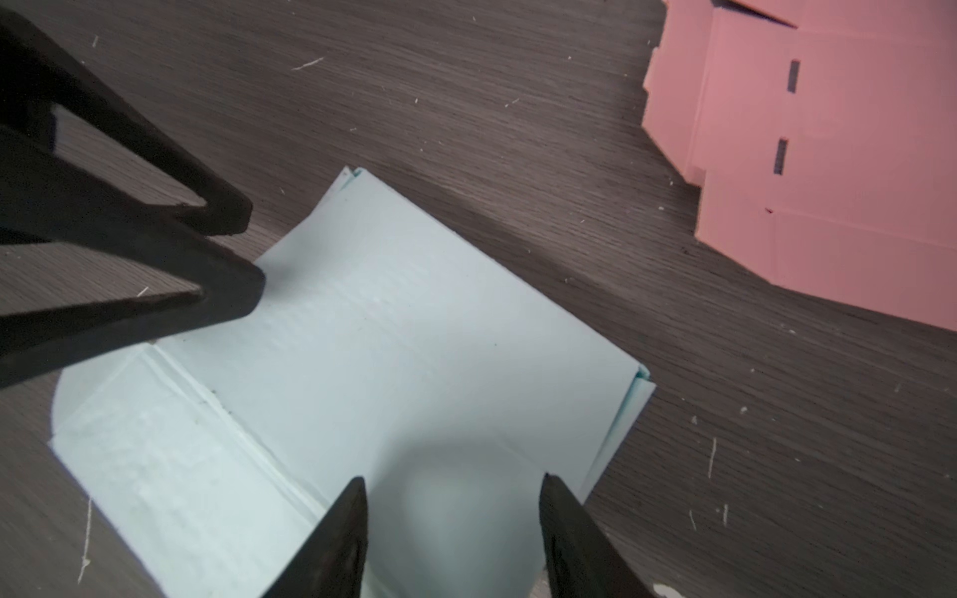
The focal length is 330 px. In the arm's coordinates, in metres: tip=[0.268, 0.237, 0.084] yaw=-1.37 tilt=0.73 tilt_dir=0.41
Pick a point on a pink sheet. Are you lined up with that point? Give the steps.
Pink sheet: pixel (842, 227)
Where the gripper would land if it went straight down: (460, 481)
Gap right in the picture ≈ 0.173 m
Gap up in the picture ≈ 0.094 m
Picture right, in the arm's axes = (cos(yaw), sin(yaw)) = (cos(-1.37), sin(-1.37)) = (0.199, -0.980)
Picture up, in the arm's axes = (-sin(yaw), cos(yaw)) = (0.980, 0.199)
Move = gap right × picture right + gap up × picture up = 0.173 × (0.199, -0.980) + 0.094 × (0.980, 0.199) = (0.127, -0.151) m
Goal = tip + move = (0.268, 0.237) + (0.127, -0.151) = (0.395, 0.086) m
Length of the move = √(0.127² + (-0.151)²) = 0.197 m
Lined up (within 0.02 m)? 0.197 ≥ 0.02, so no
